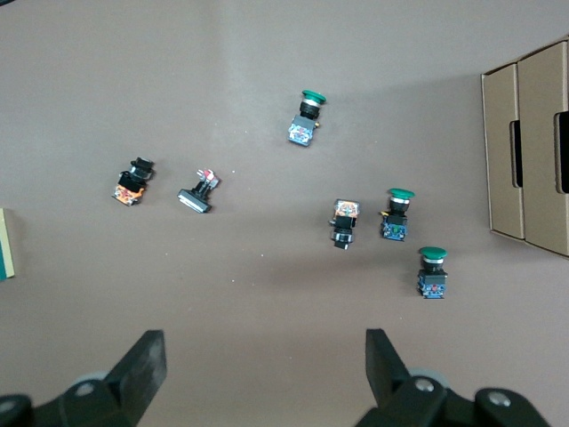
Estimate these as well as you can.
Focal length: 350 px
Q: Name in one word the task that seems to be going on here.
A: Sorting
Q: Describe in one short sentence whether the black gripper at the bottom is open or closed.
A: The gripper is open, with its two fingers apart.
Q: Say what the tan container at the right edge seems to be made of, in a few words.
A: Brown cardboard
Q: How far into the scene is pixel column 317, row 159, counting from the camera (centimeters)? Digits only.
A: 54
